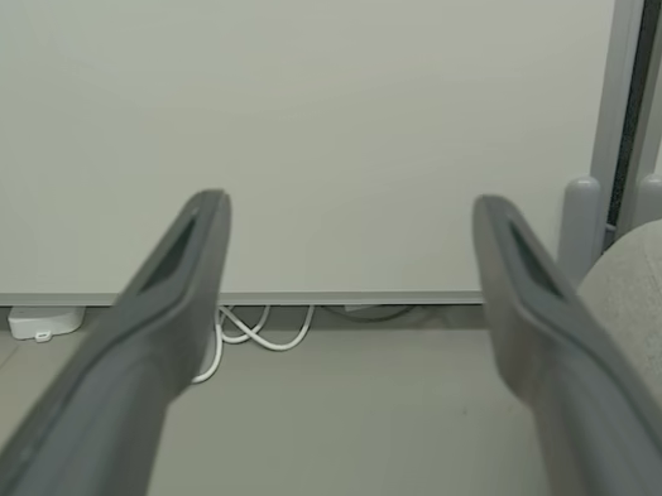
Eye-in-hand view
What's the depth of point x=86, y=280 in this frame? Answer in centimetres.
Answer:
Around 83.5 cm.
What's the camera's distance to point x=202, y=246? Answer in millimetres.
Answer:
Around 91 mm.
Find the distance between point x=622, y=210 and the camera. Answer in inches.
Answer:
Around 28.6 in.
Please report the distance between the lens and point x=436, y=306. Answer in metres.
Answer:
Around 0.900 m.
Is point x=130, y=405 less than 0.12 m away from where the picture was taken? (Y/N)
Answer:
Y.
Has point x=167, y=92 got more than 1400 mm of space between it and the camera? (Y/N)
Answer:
N.
